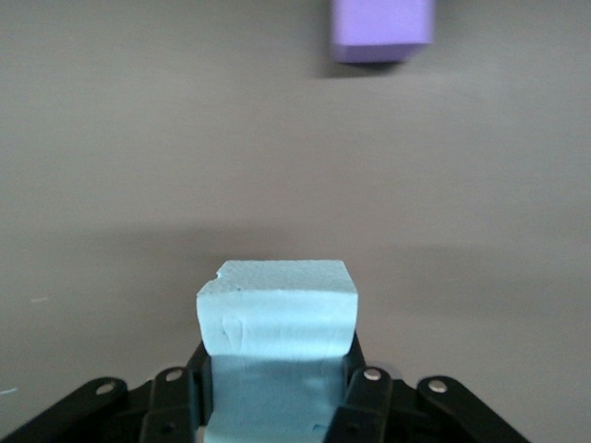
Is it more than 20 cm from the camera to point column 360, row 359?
No.

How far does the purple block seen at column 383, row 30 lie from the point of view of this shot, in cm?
About 24.6 cm.

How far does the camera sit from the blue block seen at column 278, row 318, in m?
About 0.141 m.

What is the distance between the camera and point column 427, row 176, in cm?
About 31.7 cm.

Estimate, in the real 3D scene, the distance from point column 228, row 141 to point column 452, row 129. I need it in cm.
About 19.7 cm.

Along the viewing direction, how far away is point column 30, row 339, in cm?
About 37.6 cm.

